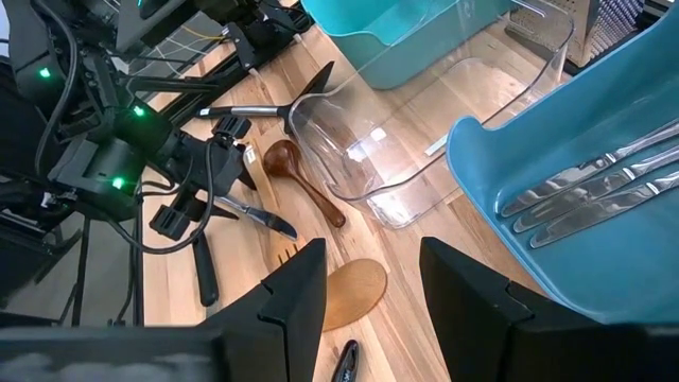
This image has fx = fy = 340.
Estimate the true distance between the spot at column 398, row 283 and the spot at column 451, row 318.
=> 282 millimetres
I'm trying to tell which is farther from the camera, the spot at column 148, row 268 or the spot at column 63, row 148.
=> the spot at column 148, row 268
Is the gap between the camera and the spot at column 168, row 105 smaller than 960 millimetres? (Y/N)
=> Y
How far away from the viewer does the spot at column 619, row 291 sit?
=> 266 millimetres
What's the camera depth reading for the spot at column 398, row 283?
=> 355 millimetres
